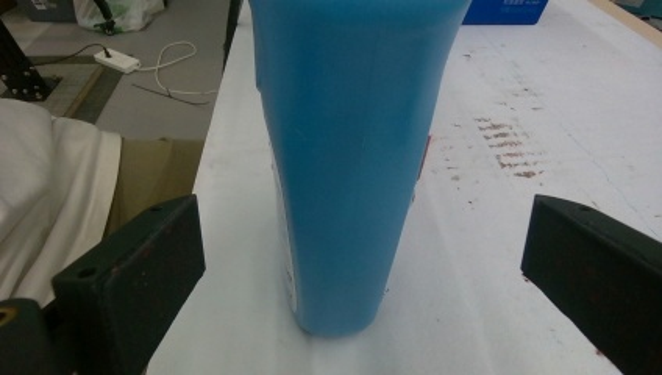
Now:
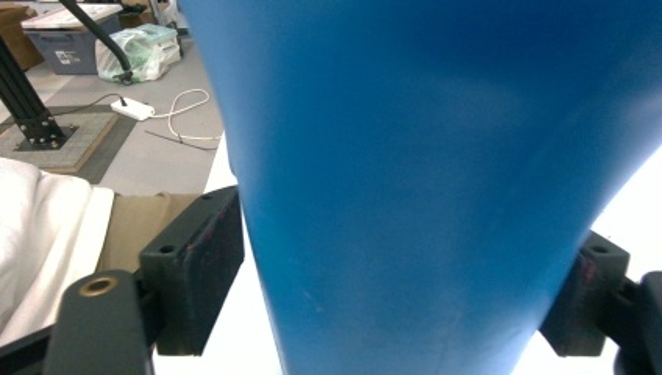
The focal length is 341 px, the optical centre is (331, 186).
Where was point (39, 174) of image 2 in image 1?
[51, 117]
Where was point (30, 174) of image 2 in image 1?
[45, 115]
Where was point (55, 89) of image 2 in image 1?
[32, 37]
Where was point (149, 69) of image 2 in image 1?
[131, 18]
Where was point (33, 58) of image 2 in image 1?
[6, 2]
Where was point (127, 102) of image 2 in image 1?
[111, 53]
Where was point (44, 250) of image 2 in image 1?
[68, 184]
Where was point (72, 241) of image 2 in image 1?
[90, 176]
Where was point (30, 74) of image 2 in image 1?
[5, 19]
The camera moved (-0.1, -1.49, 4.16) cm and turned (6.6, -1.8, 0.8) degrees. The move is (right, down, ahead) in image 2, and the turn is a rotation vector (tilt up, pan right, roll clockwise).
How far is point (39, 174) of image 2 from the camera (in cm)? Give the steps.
In image 1: (51, 117)
Lens distortion: small
Corrected for the turn = (51, 117) rotated by (-6.6, 1.8, -0.8) degrees = (72, 162)
Shift in x = 72 - 39 = 33 px
Pixels from centre = 72 - 331 = -259 px
Depth = (focal length * move right - pixels from centre * move ahead) / shift = (341 * (-0.1) - (-259) * 4.16) / 33 = (-34.1 - (-1077.44)) / 33 = 1043.34 / 33 = 31.6 cm
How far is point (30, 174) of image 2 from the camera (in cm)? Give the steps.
In image 1: (45, 115)
Lens distortion: small
Corrected for the turn = (45, 115) rotated by (-6.6, 1.8, -0.8) degrees = (67, 160)
Shift in x = 67 - 30 = 37 px
Pixels from centre = 67 - 331 = -264 px
Depth = (focal length * move right - pixels from centre * move ahead) / shift = (341 * (-0.1) - (-264) * 4.16) / 37 = (-34.1 - (-1098.24)) / 37 = 1064.14 / 37 = 28.8 cm
